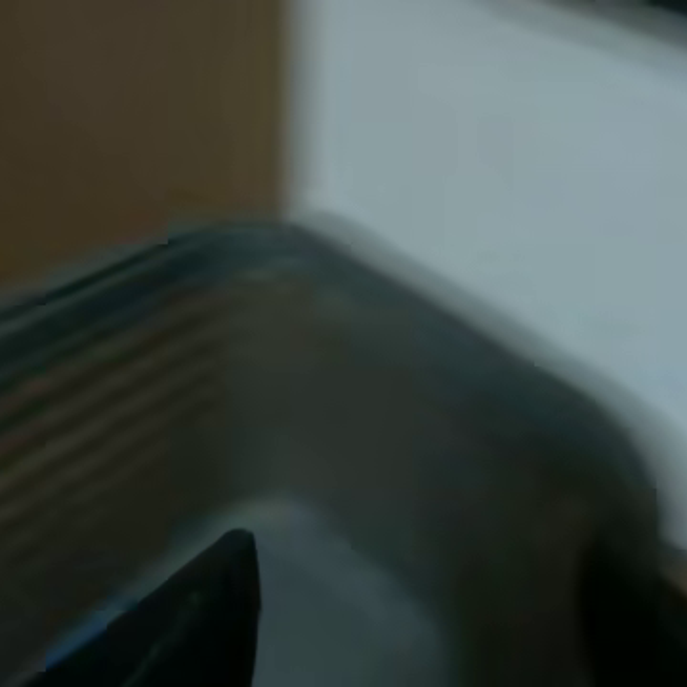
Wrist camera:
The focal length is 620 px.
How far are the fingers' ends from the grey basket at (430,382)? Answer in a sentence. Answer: From the fingertips, the distance to the grey basket at (430,382) comes to 10.3 inches.
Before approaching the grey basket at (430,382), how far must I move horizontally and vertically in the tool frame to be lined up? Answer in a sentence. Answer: Aligning the claw with the grey basket at (430,382) in the tool frame takes 0.3 inches right and 4.1 inches down.
